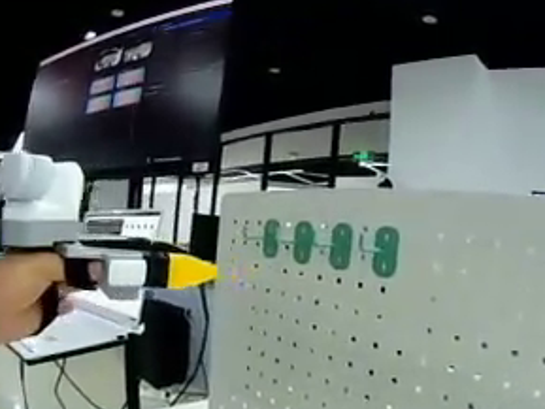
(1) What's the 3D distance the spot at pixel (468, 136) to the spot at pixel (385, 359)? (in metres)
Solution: 2.75 metres
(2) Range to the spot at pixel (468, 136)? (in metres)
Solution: 2.65 metres
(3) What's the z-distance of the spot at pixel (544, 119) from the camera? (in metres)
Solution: 2.31 metres
